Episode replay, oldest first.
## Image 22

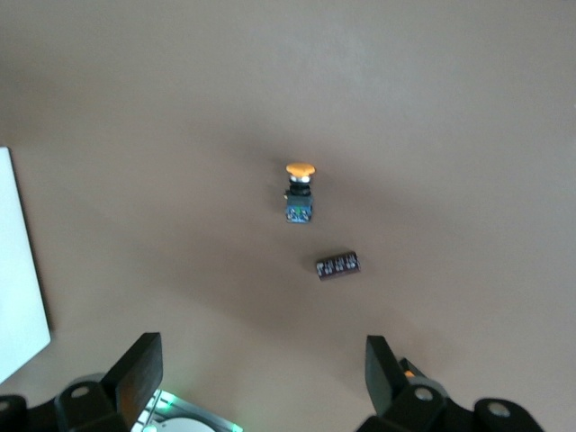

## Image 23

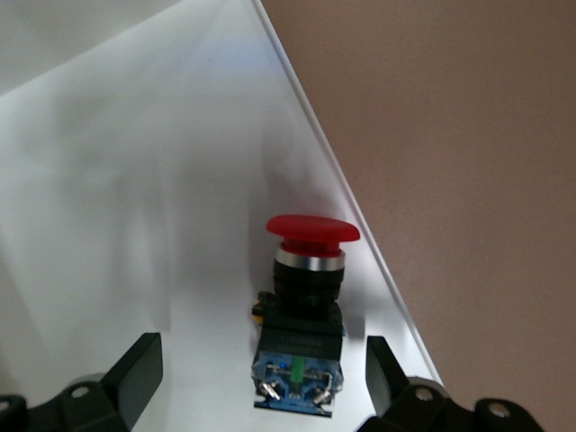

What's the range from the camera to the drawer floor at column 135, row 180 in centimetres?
18.3cm
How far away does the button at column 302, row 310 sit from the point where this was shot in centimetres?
14.7cm
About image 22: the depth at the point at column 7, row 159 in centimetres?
53.0cm
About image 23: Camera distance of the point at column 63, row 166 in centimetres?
18.4cm
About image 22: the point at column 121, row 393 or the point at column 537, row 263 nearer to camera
the point at column 121, row 393
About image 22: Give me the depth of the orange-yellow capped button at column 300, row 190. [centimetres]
48.2cm
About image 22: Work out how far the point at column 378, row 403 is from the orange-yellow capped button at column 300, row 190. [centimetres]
36.7cm
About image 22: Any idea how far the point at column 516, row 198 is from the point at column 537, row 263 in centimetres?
10.8cm
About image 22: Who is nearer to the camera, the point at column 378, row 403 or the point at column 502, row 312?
the point at column 378, row 403
